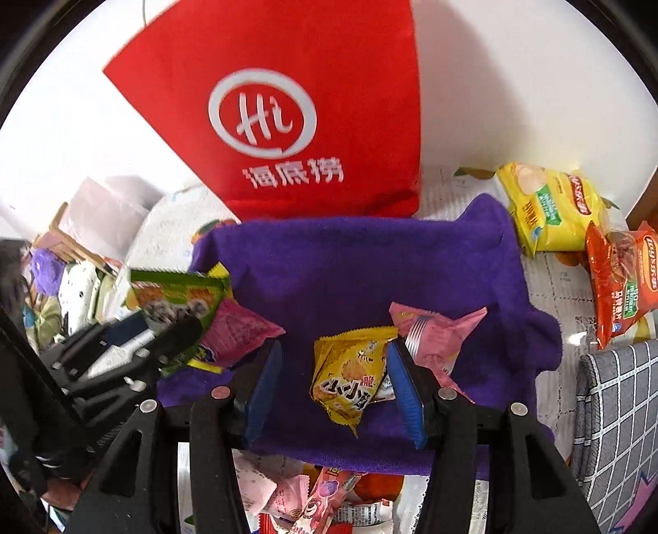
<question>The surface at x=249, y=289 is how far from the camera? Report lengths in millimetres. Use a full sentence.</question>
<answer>The range from the camera to the surface at x=249, y=289 is 258 millimetres.</answer>
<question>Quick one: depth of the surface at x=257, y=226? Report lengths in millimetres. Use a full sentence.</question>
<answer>Relative to the camera, the surface at x=257, y=226 sits at a depth of 258 millimetres.</answer>
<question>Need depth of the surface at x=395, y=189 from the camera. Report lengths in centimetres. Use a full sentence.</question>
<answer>Along the camera's viewing axis, the surface at x=395, y=189 is 21.1 centimetres out.</answer>
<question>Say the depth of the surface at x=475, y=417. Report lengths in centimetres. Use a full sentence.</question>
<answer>Looking through the camera, the surface at x=475, y=417 is about 6.0 centimetres away.</answer>
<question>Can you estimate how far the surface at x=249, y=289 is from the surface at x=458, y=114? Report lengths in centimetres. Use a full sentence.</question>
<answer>The segment joining the surface at x=458, y=114 and the surface at x=249, y=289 has a length of 31.3 centimetres.</answer>
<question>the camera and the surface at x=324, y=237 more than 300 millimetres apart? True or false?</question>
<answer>False.</answer>
